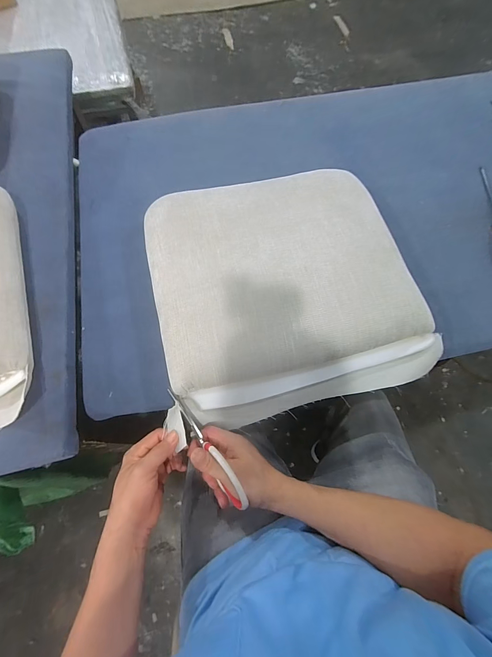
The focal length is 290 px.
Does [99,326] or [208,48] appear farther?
[208,48]

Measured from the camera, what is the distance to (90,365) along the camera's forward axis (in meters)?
0.486

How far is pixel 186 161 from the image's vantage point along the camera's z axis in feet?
2.215

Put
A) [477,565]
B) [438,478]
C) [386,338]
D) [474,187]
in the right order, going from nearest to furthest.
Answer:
[477,565], [386,338], [474,187], [438,478]

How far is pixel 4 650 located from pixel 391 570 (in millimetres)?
1278

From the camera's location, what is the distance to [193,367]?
16.67 inches

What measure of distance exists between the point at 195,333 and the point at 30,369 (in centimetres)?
24.0

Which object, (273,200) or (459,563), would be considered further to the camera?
(273,200)

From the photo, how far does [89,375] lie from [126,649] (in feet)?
1.123

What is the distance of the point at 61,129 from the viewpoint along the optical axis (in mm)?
666

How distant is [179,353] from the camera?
1.410ft

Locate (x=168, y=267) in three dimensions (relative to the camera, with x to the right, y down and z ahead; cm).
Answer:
(-12.9, -10.0, 47.8)

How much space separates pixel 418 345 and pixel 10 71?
1.117 meters

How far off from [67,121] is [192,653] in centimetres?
95.8

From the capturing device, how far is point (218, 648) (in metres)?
0.235

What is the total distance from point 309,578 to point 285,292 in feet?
1.180

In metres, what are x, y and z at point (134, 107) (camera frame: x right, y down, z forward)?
(-0.395, -0.777, 1.018)

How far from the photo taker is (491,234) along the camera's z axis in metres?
0.596

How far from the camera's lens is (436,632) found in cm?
20.5

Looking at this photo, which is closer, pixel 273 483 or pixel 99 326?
pixel 273 483

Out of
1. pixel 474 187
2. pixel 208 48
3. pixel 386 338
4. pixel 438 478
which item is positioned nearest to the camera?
pixel 386 338

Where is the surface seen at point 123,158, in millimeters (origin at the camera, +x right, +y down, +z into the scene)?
(-277, -385, 655)

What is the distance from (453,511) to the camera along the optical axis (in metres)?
0.988
